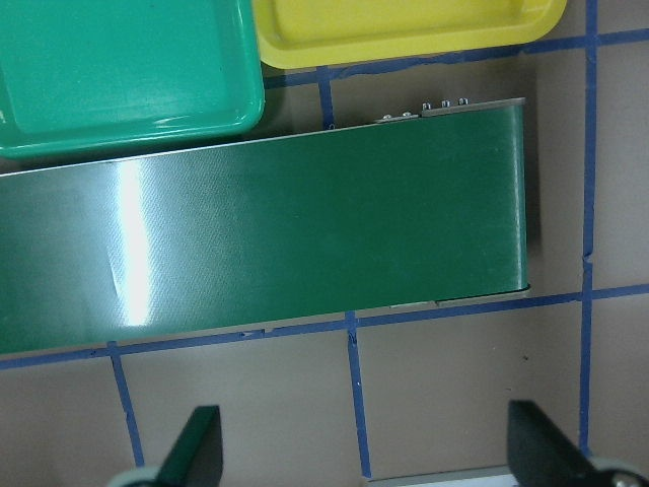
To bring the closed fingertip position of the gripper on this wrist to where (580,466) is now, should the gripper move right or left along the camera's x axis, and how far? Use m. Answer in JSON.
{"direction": "right", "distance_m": 0.048}

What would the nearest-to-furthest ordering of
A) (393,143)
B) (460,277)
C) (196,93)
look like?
(393,143) < (460,277) < (196,93)

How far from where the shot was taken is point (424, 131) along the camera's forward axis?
1.181 feet

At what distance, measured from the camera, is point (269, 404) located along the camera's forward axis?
498 mm

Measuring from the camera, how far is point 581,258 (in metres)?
0.46

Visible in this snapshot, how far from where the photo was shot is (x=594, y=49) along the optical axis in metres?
0.41

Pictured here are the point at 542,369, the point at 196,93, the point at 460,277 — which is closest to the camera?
the point at 460,277

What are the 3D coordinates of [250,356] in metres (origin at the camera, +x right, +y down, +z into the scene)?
(-0.077, 0.116, 0.483)

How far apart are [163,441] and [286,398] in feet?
0.47

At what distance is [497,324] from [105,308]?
1.206 ft

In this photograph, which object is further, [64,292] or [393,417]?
[393,417]

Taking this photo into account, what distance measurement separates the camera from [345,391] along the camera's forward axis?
49.4 cm

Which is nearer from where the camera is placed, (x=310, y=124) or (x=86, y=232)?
(x=86, y=232)

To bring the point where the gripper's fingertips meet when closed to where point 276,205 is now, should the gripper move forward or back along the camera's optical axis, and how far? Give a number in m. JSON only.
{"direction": "forward", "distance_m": 0.214}

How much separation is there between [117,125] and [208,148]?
116mm

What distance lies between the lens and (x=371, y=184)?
0.37 m

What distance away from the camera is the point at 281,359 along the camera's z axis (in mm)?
485

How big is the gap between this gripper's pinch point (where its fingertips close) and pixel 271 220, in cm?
23.7

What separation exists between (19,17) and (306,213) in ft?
0.98

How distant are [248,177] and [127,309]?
15.4 cm

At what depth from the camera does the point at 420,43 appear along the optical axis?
0.38 metres

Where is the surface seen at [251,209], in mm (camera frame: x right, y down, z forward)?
(-59, -27, 375)

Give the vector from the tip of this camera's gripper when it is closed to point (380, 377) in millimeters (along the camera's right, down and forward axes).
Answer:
(45, 82, 330)

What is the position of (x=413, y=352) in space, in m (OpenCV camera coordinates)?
(0.089, 0.112, 0.484)

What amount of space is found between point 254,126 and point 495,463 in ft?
1.44

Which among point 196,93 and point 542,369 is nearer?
point 196,93

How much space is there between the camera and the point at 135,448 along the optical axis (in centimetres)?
51.1
